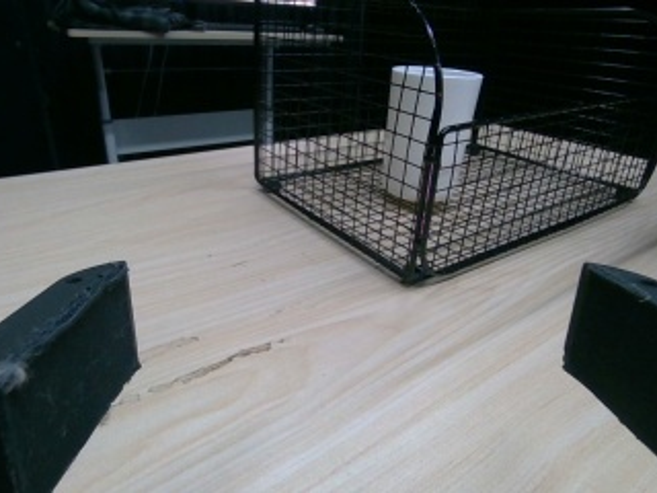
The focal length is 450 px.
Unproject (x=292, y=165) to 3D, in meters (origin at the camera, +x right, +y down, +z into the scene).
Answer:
(-0.038, -0.085, 0.468)

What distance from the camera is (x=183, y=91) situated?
189.8 centimetres

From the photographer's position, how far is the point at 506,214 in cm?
39.1

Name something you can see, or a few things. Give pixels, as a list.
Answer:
- basket (448, 206)

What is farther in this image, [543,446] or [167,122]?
[167,122]

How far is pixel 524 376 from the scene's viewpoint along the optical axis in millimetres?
217

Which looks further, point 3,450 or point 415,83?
point 415,83

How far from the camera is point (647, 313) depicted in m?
0.066

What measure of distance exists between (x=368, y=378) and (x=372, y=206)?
0.662 feet

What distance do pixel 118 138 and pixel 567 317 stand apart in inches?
69.94

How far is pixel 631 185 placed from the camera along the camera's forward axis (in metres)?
0.472

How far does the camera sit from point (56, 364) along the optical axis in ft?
0.209

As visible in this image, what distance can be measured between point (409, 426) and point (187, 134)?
5.753ft

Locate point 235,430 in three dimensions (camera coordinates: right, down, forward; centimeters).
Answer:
(-3.8, 7.4, 17.9)

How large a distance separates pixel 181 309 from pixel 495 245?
0.226 m

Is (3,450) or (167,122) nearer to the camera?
(3,450)

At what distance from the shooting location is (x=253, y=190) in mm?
415

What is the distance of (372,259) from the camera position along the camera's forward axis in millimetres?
310
